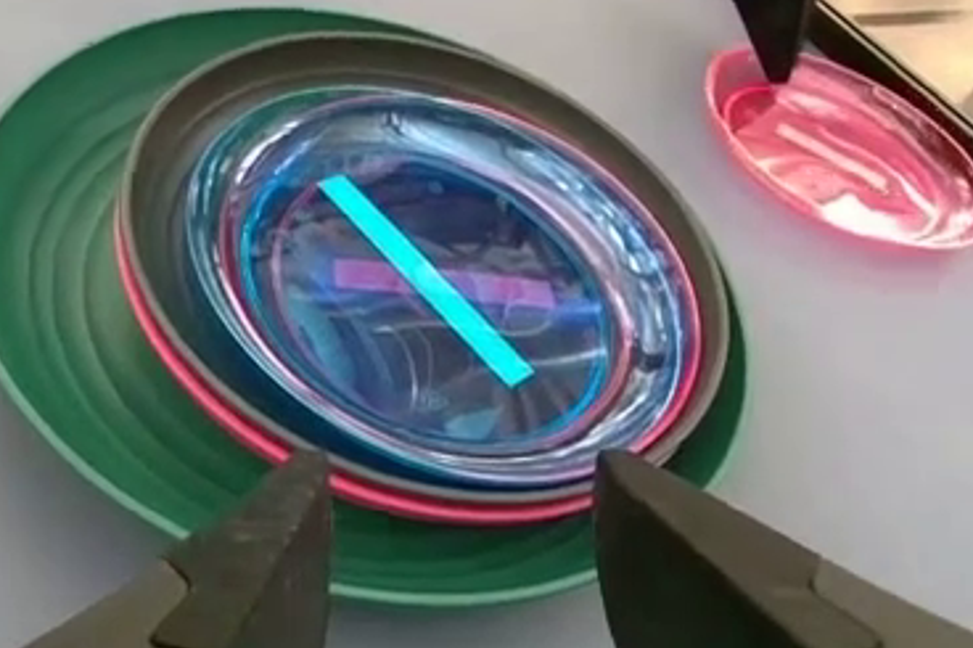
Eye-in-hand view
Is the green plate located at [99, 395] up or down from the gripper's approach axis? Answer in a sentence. It's down.
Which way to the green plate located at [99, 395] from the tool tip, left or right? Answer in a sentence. I'd say left.
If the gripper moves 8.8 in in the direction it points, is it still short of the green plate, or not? No.
